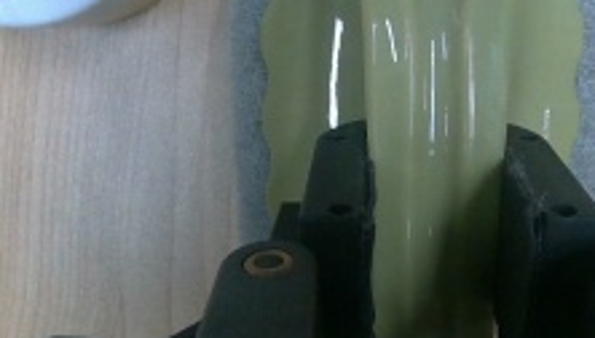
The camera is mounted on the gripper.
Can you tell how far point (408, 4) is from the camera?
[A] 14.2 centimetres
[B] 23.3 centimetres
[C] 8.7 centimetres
[C]
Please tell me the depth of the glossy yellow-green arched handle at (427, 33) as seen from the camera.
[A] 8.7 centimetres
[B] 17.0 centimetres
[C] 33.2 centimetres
[A]
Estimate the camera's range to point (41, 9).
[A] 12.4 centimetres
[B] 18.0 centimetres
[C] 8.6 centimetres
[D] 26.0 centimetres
[A]
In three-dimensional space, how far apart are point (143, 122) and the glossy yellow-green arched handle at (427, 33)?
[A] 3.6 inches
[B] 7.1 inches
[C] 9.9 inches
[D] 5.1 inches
[A]
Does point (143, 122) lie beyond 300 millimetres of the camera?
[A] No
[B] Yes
[A]
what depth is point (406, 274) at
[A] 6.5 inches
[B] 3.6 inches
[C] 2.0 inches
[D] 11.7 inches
[B]
